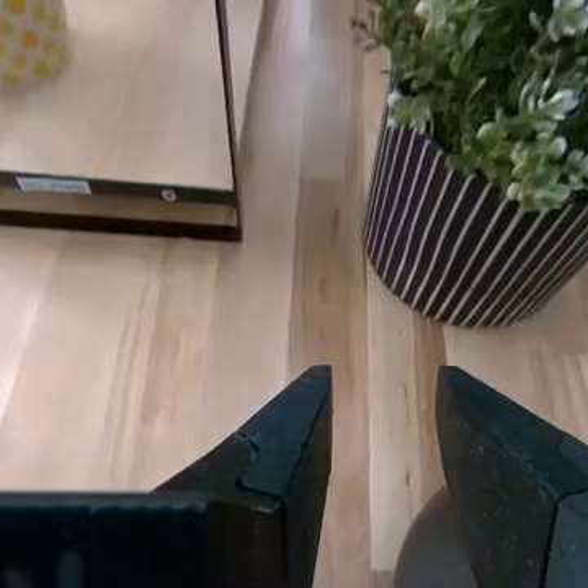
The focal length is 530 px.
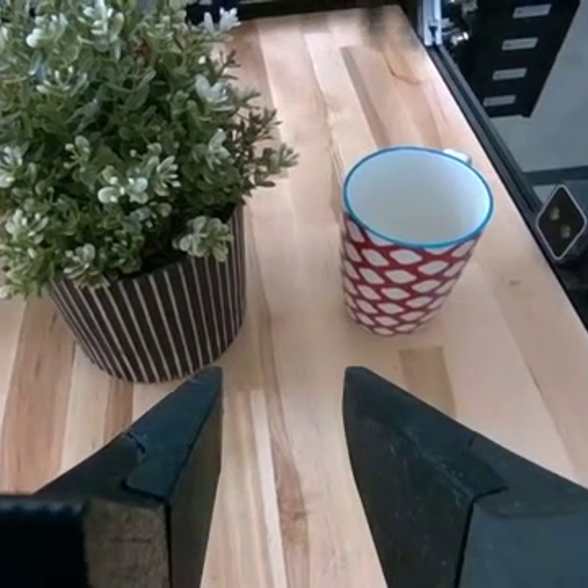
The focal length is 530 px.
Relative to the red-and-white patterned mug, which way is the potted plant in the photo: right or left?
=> left
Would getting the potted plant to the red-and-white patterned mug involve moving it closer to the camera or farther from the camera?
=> farther
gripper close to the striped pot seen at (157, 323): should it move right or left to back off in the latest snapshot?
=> right
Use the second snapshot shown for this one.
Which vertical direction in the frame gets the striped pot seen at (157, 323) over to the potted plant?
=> up
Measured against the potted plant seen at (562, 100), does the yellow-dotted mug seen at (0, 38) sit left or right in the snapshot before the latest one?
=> left
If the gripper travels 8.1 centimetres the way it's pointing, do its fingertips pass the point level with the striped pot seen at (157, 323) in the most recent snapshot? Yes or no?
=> no
